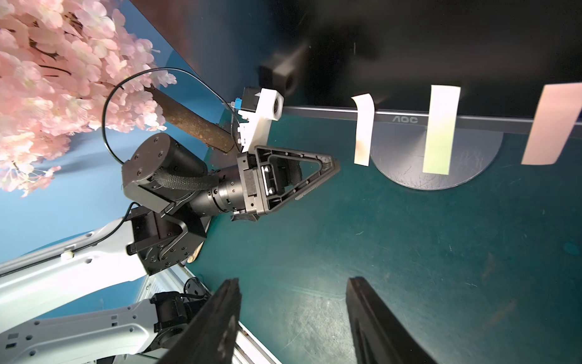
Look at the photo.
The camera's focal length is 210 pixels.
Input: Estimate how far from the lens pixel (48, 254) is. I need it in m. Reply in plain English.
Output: I'd say 0.258 m.
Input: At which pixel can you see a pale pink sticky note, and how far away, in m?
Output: (363, 132), 0.237 m
